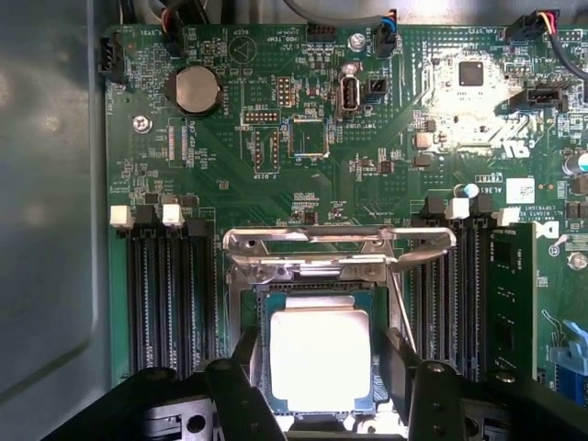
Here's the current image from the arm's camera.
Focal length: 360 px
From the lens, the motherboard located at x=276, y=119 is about 16.0 cm away.
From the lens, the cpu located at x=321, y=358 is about 14.0 cm away.
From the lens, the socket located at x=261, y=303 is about 15.9 cm away.
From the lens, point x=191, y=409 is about 8.9 cm away.
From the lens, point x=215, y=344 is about 15.9 cm away.
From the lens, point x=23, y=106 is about 11.1 cm away.
